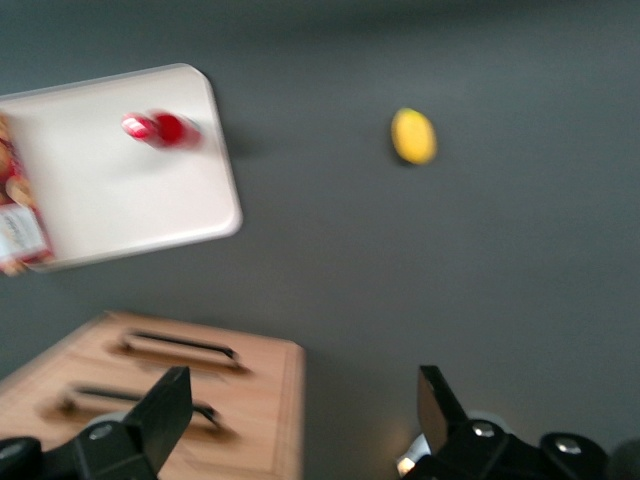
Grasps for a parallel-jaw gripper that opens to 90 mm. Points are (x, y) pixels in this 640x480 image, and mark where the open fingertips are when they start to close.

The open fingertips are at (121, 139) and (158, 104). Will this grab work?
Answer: Yes

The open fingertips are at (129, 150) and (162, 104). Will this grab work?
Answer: Yes

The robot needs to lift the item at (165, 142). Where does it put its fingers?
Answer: [[153, 161], [154, 97]]

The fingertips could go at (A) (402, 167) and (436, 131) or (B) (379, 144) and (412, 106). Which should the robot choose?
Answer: A

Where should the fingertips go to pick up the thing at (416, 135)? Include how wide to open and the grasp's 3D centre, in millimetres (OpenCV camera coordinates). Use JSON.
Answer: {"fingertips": [[388, 141], [434, 136]], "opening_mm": 75, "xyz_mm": [138, -162, 611]}

